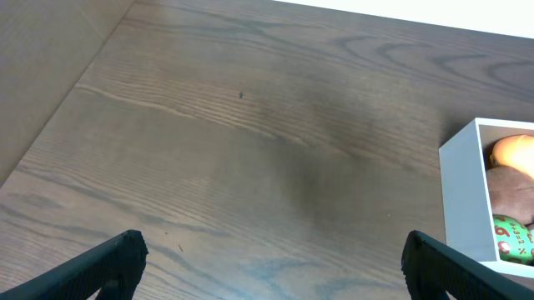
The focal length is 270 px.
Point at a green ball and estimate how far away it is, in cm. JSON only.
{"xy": [514, 237], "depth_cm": 31.9}
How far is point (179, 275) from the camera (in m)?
0.407
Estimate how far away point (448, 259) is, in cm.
7.1
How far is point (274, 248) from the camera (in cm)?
41.2
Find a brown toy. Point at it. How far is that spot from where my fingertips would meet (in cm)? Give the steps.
Where the fingertips would meet: at (266, 246), depth: about 9.5 cm
Brown toy: at (511, 184), depth: about 34.4 cm
Ahead = object depth - fingertip depth = 34.4 - 9.5 = 24.9 cm
Right of the fingertips: about 31.2 cm
Down from the fingertips: about 1.0 cm
Straight-line distance = sqrt(ahead^2 + right^2 + down^2) = sqrt(24.9^2 + 31.2^2 + 1.0^2) = 39.9 cm
